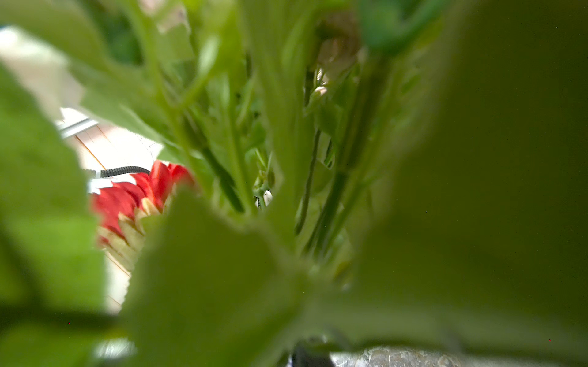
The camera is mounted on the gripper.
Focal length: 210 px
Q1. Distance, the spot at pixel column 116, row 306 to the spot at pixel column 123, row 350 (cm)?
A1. about 1.3 centimetres

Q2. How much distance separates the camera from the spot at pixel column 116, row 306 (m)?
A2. about 0.066 metres

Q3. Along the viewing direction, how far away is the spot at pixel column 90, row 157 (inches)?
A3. about 22.1 inches

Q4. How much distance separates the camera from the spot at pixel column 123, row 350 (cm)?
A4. about 6.0 centimetres

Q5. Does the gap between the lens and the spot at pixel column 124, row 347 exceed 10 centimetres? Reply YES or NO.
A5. NO

